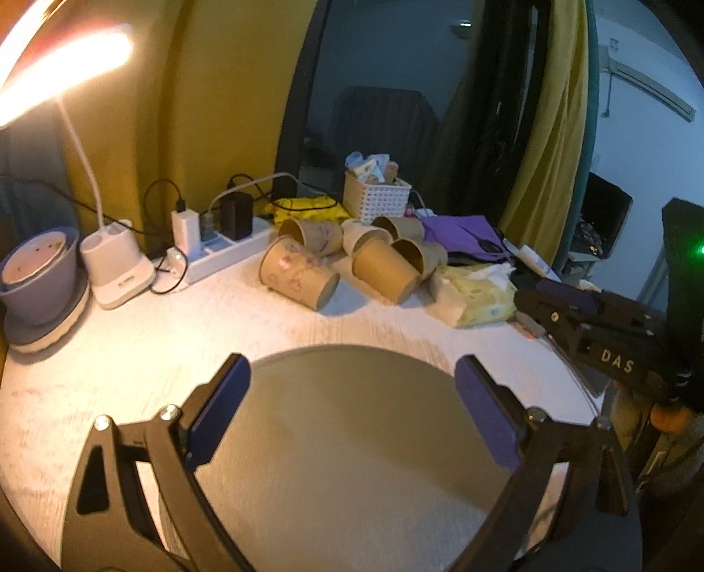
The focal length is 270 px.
In the depth comparison of pixel x=190, y=146 and pixel x=559, y=289, the closer one is pixel x=559, y=289.
The z-distance from the camera to pixel x=246, y=88 is 28.3 centimeters.
Between pixel x=397, y=188 and pixel x=273, y=273, the one lying at greater depth is pixel x=397, y=188.
